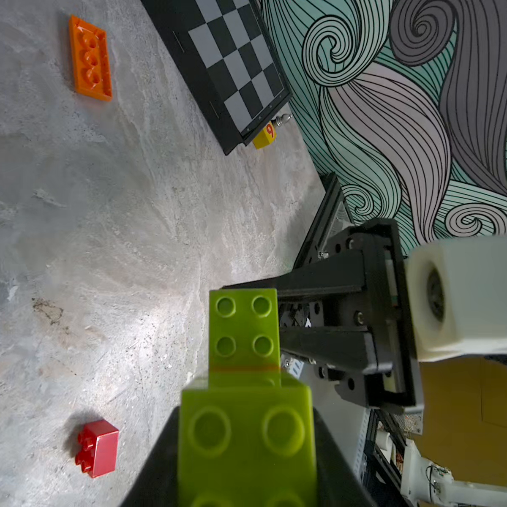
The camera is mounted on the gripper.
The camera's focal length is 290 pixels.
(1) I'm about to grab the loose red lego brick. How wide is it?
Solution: About 3.0 cm, judging by the image.
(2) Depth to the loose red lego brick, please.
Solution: Around 24.1 cm.
